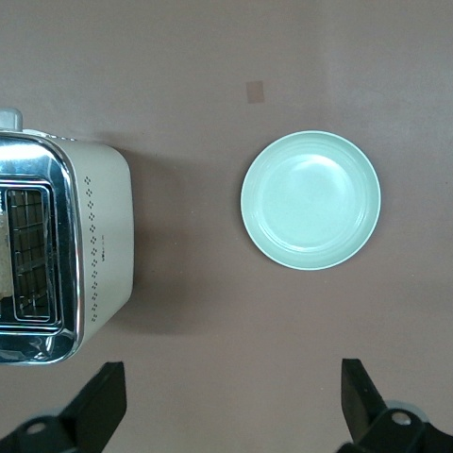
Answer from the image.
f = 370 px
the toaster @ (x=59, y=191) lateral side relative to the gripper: left
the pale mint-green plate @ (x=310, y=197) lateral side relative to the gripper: right
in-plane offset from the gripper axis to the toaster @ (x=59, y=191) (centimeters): left: 19, up: 8
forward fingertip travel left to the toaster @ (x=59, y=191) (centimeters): 21
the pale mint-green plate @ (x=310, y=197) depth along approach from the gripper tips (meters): 0.38
